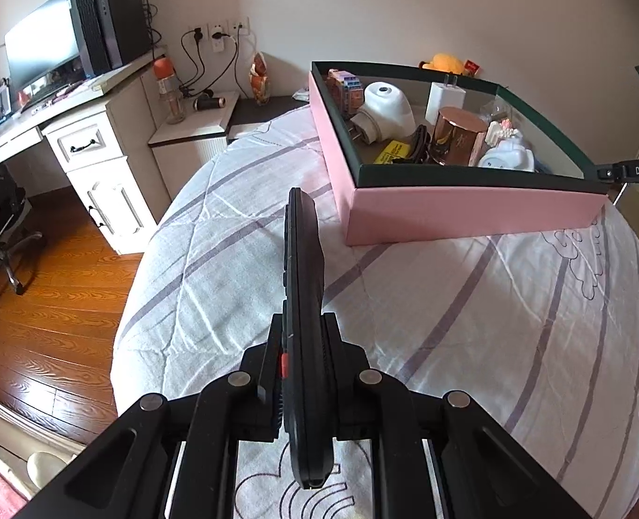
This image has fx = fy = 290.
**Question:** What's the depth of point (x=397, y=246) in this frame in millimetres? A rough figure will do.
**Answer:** It's roughly 183 mm from the lens.

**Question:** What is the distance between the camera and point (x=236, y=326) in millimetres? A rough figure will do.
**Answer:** Around 143 mm.

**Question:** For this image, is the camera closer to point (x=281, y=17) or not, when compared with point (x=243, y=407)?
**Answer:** no

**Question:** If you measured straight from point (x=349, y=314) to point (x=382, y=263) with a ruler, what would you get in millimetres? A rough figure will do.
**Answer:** 42 mm or so.

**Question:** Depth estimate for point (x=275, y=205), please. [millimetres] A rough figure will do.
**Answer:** 203 mm from the camera.

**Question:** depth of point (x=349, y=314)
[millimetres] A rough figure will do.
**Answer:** About 152 mm.

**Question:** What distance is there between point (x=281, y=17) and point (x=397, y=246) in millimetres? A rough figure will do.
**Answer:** Best guess: 1185 mm.

